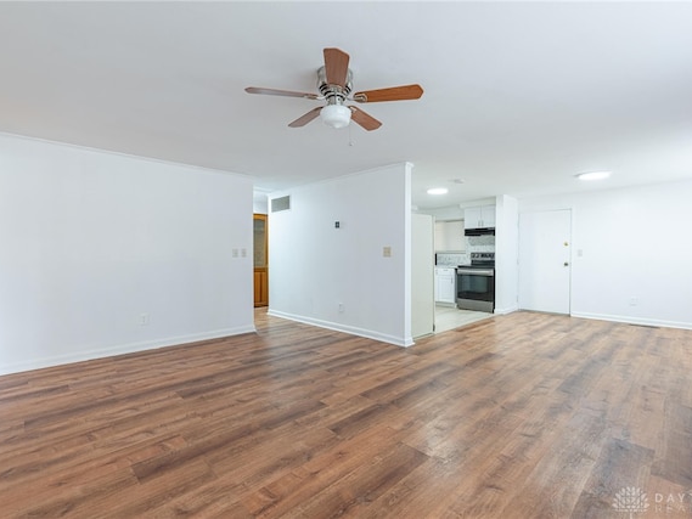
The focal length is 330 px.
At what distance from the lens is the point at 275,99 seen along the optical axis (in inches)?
98.1

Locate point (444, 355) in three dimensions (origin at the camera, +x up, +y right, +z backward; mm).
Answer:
(-1152, 1189, -3871)

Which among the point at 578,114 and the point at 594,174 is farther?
the point at 594,174

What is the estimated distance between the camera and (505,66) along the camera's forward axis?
2.01 meters

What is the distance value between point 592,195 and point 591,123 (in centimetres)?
382

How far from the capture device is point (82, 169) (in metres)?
3.84

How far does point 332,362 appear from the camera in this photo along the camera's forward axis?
3.67 meters

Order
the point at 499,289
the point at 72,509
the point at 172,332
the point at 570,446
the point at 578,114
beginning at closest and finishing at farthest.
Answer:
the point at 72,509 < the point at 570,446 < the point at 578,114 < the point at 172,332 < the point at 499,289

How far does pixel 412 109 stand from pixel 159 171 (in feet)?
11.2

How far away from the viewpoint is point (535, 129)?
3.02m

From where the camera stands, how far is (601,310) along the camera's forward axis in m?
5.79

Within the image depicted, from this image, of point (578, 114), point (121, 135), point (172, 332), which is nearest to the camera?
point (578, 114)

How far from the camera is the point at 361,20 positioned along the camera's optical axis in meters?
1.65

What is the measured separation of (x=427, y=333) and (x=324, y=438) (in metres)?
3.04

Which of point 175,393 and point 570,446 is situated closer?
point 570,446

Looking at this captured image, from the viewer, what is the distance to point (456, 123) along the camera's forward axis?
9.54 feet

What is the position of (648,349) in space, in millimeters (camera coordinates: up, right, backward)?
(-1136, 3824, -3968)

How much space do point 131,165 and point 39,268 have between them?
4.89 ft

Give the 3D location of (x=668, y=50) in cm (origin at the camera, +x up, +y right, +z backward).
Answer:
(120, 185, -180)

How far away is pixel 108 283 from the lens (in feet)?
13.1

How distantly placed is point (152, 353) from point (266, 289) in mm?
3785

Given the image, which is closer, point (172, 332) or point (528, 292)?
point (172, 332)

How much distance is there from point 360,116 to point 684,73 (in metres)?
2.11
